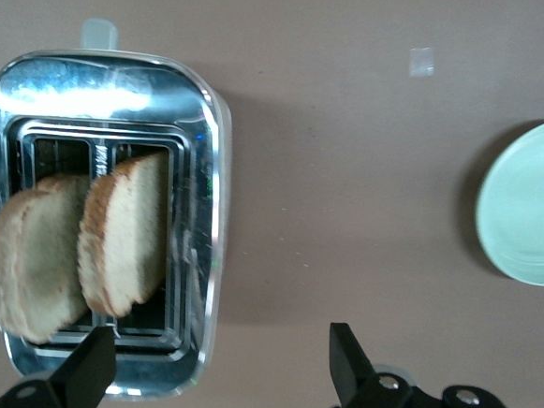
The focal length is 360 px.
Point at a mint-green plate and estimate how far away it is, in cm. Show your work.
Position in the image: (509, 212)
Endpoints: (509, 146), (509, 275)
Size in the image = 275 - 146 = 129 px
Real size ≈ 15.4 cm
Distance = focal length * real size / size in the image = 360 * 15.4 / 129 = 43.0 cm
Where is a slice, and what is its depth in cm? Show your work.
Position in the image: (36, 298)
Endpoints: (35, 342), (38, 182)
Size in the image = sqrt((38 - 35)^2 + (342 - 182)^2) = 160 px
Real size ≈ 10.1 cm
Distance = focal length * real size / size in the image = 360 * 10.1 / 160 = 22.7 cm
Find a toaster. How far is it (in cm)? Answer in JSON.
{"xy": [70, 111], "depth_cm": 22.5}
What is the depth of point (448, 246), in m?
0.441
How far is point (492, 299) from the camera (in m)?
0.457
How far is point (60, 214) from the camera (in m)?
0.237
